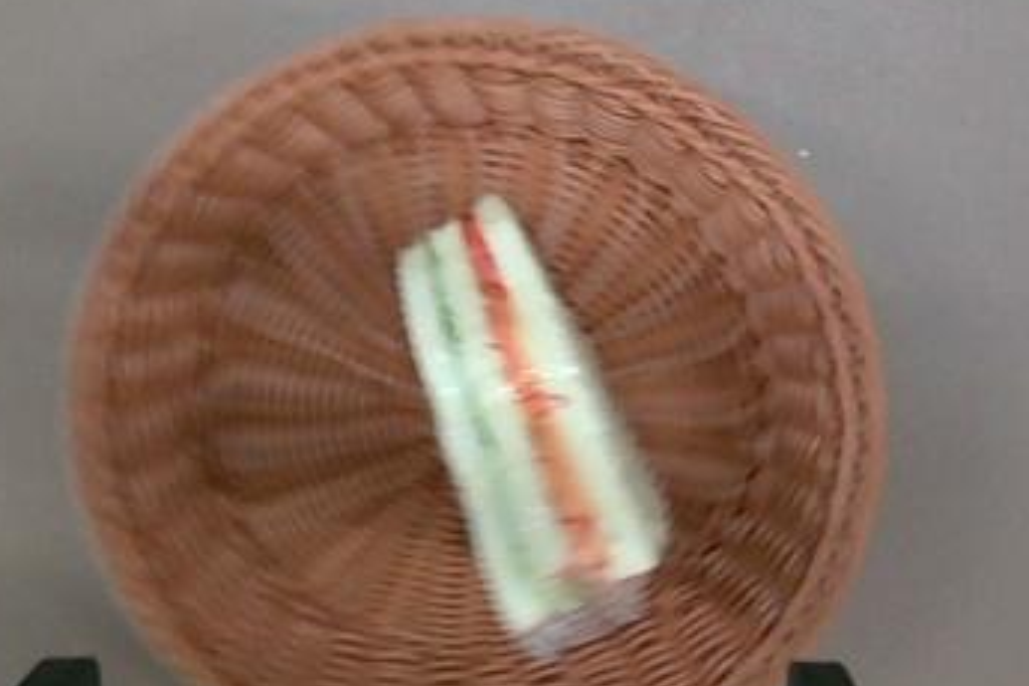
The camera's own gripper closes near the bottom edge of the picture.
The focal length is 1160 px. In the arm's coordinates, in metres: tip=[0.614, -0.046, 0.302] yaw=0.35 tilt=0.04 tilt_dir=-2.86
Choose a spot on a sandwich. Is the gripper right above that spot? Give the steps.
Sandwich: pixel (532, 428)
Going straight down, the gripper lands at: (522, 360)
Offset right in the picture ~ 0.004 m
Offset up in the picture ~ -0.019 m
Picture right, in the arm's axes = (cos(yaw), sin(yaw)) = (cos(0.35), sin(0.35)) = (0.939, 0.343)
Picture up, in the arm's axes = (-sin(yaw), cos(yaw)) = (-0.343, 0.939)
Move = offset right * picture right + offset up * picture up = 0.004 * (0.939, 0.343) + (-0.019) * (-0.343, 0.939) = (0.010, -0.016) m
Target = tip + move = (0.614, -0.046) + (0.010, -0.016) = (0.624, -0.062) m
Length of the move = sqrt(0.010**2 + (-0.016)**2) = 0.019 m
Lined up (within 0.02 m)? 0.019 < 0.02, so yes
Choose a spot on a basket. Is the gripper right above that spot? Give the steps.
Basket: pixel (219, 475)
Going straight down, the gripper lands at: (522, 360)
Offset right in the picture ~ -0.126 m
Offset up in the picture ~ -0.063 m
Picture right, in the arm's axes = (cos(yaw), sin(yaw)) = (cos(0.35), sin(0.35)) = (0.939, 0.343)
Picture up, in the arm's axes = (-sin(yaw), cos(yaw)) = (-0.343, 0.939)
Move = offset right * picture right + offset up * picture up = -0.126 * (0.939, 0.343) + (-0.063) * (-0.343, 0.939) = (-0.097, -0.102) m
Target = tip + move = (0.614, -0.046) + (-0.097, -0.102) = (0.517, -0.148) m
Length of the move = sqrt((-0.097)**2 + (-0.102)**2) = 0.141 m
Lined up (within 0.02 m)? 0.141 >= 0.02, so no
